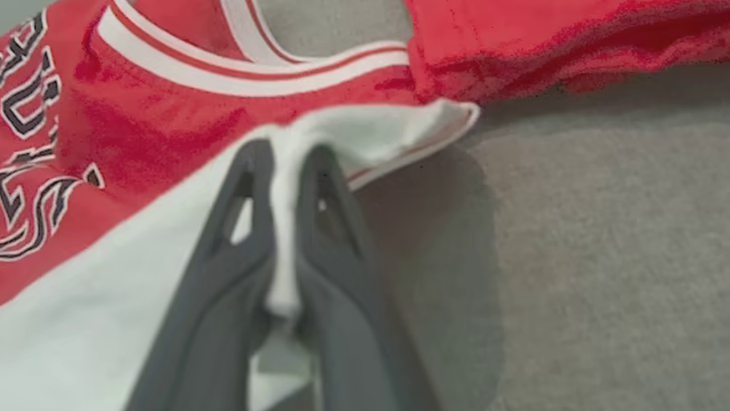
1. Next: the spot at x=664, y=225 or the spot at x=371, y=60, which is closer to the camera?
Of the spot at x=664, y=225 and the spot at x=371, y=60, the camera is closer to the spot at x=664, y=225.
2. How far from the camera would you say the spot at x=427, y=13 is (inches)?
The photo places the spot at x=427, y=13 at a depth of 8.8 in.
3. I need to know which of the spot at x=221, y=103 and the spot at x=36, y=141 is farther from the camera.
Of the two, the spot at x=221, y=103 and the spot at x=36, y=141, the farther is the spot at x=36, y=141.
